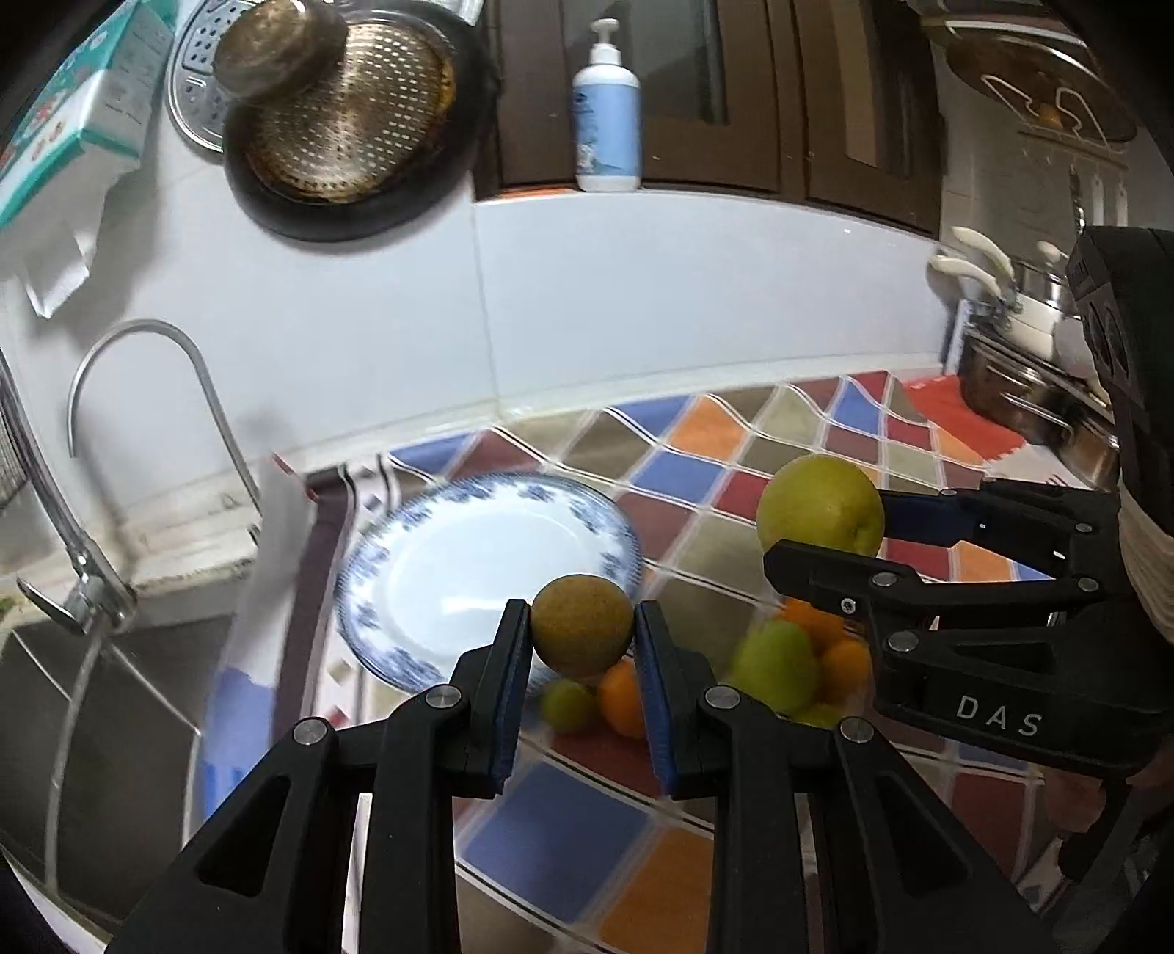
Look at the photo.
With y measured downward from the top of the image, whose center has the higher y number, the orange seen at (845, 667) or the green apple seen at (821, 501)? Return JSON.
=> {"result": "the orange"}
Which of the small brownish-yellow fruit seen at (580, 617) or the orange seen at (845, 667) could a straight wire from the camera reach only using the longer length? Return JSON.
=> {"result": "the orange"}
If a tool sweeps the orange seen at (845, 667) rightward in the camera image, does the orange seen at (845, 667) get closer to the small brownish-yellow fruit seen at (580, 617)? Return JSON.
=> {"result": "no"}
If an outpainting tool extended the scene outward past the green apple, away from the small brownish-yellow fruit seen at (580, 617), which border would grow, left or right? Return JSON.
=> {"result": "right"}
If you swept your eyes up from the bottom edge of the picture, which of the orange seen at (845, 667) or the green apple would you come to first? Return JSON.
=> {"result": "the orange"}
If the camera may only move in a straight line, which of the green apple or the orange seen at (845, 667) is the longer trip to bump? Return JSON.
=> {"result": "the orange"}
